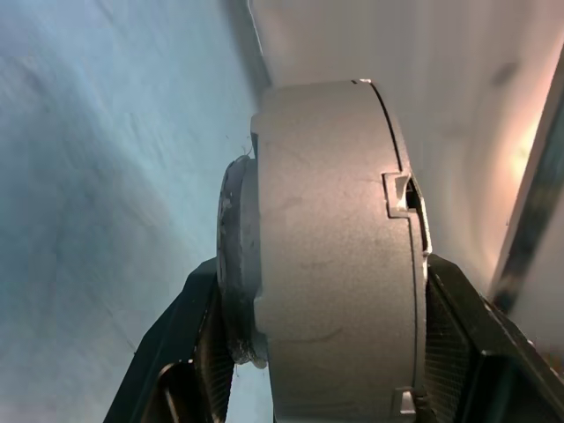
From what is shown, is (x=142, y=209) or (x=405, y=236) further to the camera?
(x=142, y=209)

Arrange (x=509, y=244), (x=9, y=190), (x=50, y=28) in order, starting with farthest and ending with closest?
(x=509, y=244) → (x=50, y=28) → (x=9, y=190)

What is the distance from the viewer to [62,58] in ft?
0.569

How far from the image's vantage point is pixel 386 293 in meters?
0.066

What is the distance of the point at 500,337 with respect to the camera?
0.062 m

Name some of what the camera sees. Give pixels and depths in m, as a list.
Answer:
- round silver-grey metal motor housing (335, 256): 0.066 m

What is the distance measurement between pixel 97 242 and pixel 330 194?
159 mm

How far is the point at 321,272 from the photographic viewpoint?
65mm

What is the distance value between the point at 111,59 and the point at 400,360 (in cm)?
23.6

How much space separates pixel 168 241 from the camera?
0.256m

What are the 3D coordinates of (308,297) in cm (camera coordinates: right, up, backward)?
(0.4, -1.5, -6.5)

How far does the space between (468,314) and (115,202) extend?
0.193 m

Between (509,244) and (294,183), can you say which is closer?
(294,183)

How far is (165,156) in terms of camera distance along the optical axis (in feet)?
0.879

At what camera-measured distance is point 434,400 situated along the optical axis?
75 mm

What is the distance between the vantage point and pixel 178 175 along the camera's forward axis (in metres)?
0.287

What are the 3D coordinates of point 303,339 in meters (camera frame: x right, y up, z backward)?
(0.004, -0.023, -0.065)

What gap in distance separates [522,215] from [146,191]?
970 millimetres
